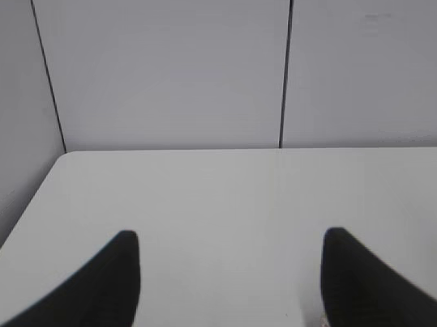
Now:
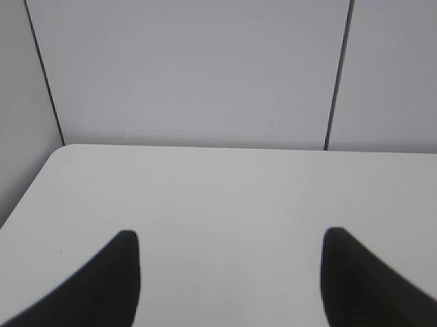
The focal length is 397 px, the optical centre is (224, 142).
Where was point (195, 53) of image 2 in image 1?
[241, 79]
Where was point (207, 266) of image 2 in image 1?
[244, 233]
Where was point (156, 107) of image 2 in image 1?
[207, 120]
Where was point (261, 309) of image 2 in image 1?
[284, 262]
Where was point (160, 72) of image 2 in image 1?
[212, 93]
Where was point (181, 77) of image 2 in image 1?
[228, 97]
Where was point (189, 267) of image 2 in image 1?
[231, 233]
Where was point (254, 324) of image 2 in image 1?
[278, 271]
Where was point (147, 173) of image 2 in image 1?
[199, 170]
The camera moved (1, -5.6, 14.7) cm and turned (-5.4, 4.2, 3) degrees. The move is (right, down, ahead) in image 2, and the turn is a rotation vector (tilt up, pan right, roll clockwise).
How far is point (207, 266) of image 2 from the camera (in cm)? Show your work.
Match in image 1: (244, 233)
Lens distortion: small
Corrected for the turn = (244, 233) rotated by (5.4, -4.2, -3) degrees = (218, 194)
Parallax in y = 194 - 266 = -72 px
Pixels from centre = 194 - 142 = 52 px
Depth = (focal length * move down - pixels from centre * move ahead) / parallax = (397 * (-5.6) - 52 * 14.7) / (-72) = (-2223.2 - 764.4) / (-72) = -2987.6 / (-72) = 41.5 cm
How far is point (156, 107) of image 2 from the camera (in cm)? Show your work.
Match in image 1: (207, 120)
Lens distortion: small
Corrected for the turn = (207, 120) rotated by (5.4, -4.2, -3) degrees = (175, 84)
Parallax in y = 84 - 107 = -23 px
Pixels from centre = 84 - 142 = -58 px
Depth = (focal length * move down - pixels from centre * move ahead) / parallax = (397 * (-5.6) - (-58) * 14.7) / (-23) = (-2223.2 - (-852.6)) / (-23) = -1370.6 / (-23) = 59.6 cm
